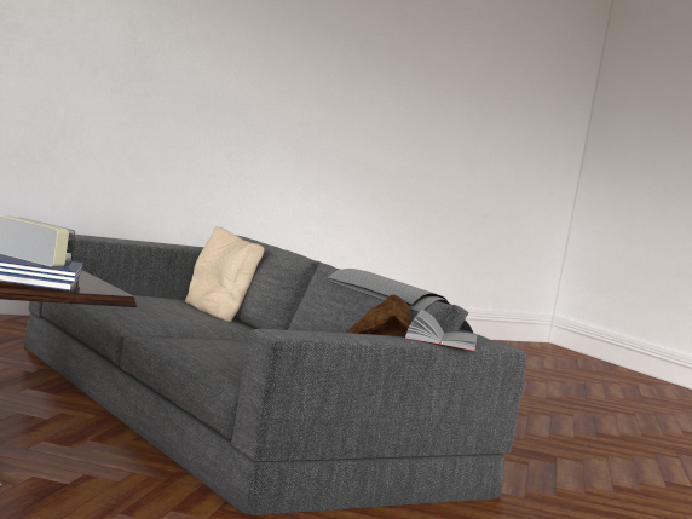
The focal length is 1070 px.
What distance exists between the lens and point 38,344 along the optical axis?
577 cm

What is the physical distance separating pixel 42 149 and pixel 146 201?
0.77m

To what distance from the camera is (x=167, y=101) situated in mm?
7177

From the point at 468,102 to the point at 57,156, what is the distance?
3333mm

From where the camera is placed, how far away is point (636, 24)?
8977 millimetres

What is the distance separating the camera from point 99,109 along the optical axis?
273 inches

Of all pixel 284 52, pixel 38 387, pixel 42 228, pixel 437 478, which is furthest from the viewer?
pixel 284 52

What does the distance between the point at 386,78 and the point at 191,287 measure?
2893 mm

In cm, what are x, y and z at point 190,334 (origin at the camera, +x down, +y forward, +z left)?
(36, 512, 74)

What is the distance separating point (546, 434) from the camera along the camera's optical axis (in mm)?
5835

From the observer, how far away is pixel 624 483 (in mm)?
5073

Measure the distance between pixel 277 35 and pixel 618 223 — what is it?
132 inches

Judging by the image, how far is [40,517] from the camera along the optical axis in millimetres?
3502

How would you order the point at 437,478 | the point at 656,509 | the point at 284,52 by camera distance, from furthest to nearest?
the point at 284,52 > the point at 656,509 > the point at 437,478

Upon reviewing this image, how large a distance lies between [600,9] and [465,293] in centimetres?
271

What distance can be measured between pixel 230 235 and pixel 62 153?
5.33 ft

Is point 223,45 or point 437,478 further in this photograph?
point 223,45

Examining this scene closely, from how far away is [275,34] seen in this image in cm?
753

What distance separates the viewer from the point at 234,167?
7.52 metres

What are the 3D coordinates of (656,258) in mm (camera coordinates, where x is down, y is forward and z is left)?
(-10, 8587, -2506)

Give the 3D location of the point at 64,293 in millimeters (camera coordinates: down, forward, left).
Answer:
(107, 3398, 882)

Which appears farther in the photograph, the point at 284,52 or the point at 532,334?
the point at 532,334

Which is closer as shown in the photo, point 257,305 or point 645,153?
point 257,305
